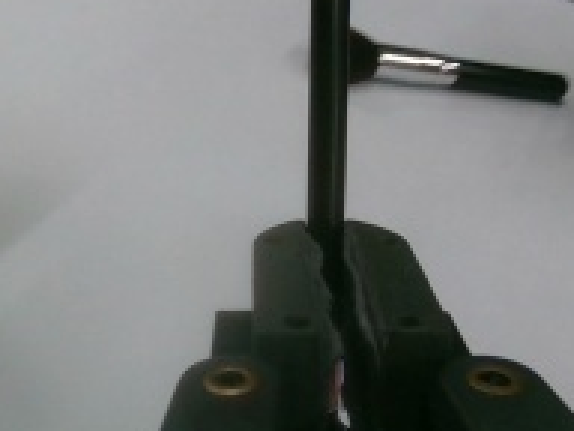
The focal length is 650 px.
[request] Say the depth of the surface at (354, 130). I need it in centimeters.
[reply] 34.5 centimeters
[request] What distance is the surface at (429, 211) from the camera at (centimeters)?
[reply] 31.4 centimeters
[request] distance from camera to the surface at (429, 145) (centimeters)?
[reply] 35.2 centimeters
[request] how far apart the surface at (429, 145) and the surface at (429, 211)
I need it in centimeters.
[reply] 5.3 centimeters
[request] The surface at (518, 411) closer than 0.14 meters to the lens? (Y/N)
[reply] Y
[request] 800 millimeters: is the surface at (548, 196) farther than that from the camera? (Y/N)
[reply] N
